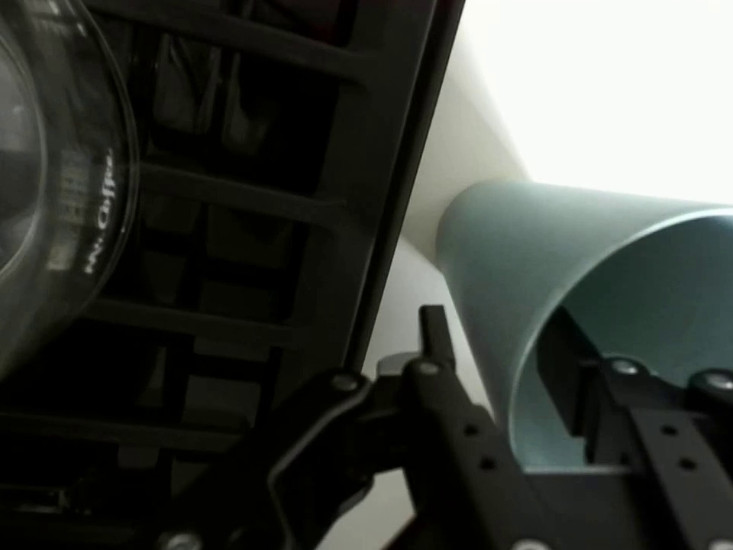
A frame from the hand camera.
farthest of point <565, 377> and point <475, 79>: Point <475, 79>.
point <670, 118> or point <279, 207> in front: Point <279, 207>.
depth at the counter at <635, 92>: 25.5 centimetres.
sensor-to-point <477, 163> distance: 25.3 centimetres.
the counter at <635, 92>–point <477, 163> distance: 8.2 centimetres.
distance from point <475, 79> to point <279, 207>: 10.7 centimetres.
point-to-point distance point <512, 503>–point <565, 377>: 7.4 centimetres.
